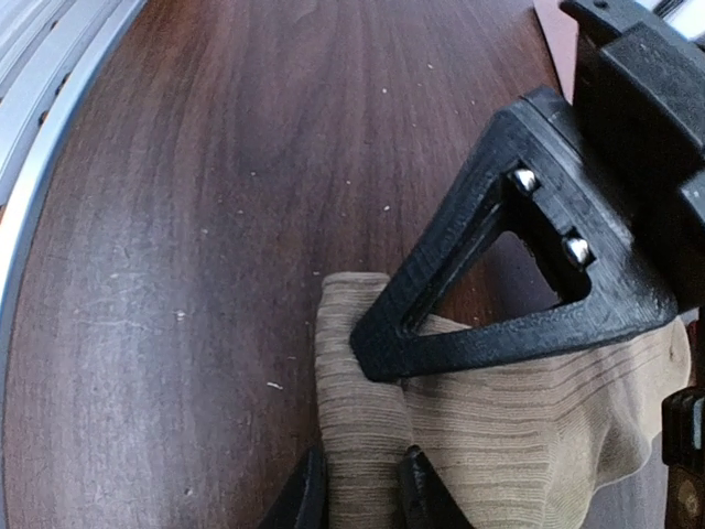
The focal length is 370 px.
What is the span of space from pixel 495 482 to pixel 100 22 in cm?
26.4

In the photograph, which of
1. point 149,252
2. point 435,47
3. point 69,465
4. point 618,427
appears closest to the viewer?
point 69,465

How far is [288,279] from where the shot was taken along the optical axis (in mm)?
116

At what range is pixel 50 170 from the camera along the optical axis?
9.9cm

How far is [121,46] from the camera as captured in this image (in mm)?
130

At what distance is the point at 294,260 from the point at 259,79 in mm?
87

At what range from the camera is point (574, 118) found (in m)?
0.07

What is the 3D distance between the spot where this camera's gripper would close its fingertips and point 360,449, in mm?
4

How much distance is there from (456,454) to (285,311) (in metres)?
0.07

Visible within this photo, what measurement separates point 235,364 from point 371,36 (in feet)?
0.61

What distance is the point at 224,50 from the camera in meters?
0.15

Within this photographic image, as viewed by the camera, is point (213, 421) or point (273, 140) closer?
point (213, 421)

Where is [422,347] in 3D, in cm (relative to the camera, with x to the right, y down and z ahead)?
(1.6, 2.2, 9.2)

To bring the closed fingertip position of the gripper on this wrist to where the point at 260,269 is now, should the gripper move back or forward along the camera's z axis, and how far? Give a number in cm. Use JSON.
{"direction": "forward", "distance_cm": 2.2}

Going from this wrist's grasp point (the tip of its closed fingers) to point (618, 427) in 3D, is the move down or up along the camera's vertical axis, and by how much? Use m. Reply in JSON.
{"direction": "down", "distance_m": 0.019}

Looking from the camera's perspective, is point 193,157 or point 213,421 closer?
point 213,421

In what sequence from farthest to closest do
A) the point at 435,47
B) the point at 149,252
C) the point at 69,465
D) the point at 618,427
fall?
1. the point at 435,47
2. the point at 618,427
3. the point at 149,252
4. the point at 69,465

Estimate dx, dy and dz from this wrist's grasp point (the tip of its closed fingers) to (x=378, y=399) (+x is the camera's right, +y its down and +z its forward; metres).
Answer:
(0.004, -0.015, 0.011)

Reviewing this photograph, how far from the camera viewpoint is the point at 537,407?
12.2cm

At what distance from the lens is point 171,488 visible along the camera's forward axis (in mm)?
80

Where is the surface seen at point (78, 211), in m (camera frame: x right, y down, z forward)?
(-0.092, -0.017, 0.099)

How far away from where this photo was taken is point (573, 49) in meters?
0.24

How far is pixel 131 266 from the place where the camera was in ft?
0.33

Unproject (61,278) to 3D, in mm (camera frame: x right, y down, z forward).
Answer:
(-91, 5, 90)
